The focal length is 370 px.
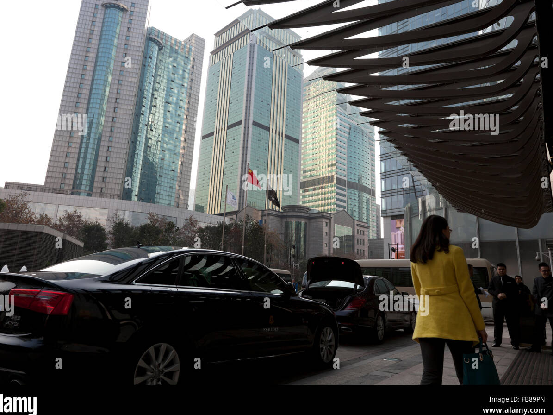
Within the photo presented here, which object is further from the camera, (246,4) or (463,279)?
(246,4)

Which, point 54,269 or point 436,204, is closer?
point 54,269

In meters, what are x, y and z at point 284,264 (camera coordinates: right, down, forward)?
(1.59, 11.22, 73.39)

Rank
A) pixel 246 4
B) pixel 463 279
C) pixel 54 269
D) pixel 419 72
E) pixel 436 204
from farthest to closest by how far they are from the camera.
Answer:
pixel 436 204
pixel 419 72
pixel 246 4
pixel 54 269
pixel 463 279

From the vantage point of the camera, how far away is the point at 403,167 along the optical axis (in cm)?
5525

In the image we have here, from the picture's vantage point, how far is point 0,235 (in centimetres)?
2667

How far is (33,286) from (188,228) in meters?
62.1

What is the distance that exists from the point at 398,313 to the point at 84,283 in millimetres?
8544

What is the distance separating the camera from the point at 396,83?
7.13 m

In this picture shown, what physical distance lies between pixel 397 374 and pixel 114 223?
63.7 meters

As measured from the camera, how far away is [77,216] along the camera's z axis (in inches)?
2414

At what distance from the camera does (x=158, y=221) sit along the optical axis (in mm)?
60093

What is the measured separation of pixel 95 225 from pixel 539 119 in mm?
60573

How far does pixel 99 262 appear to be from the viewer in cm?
373

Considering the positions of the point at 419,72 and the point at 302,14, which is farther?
the point at 419,72

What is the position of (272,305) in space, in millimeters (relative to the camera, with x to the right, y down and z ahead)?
(-57, 1276, 4853)

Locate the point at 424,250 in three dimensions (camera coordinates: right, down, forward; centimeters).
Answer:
(126, 37, 324)

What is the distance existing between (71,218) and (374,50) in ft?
212

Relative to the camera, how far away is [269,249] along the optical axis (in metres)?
57.1

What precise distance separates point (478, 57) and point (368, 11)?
2202 millimetres

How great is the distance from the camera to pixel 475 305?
118 inches

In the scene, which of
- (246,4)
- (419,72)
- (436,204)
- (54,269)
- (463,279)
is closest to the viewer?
(463,279)
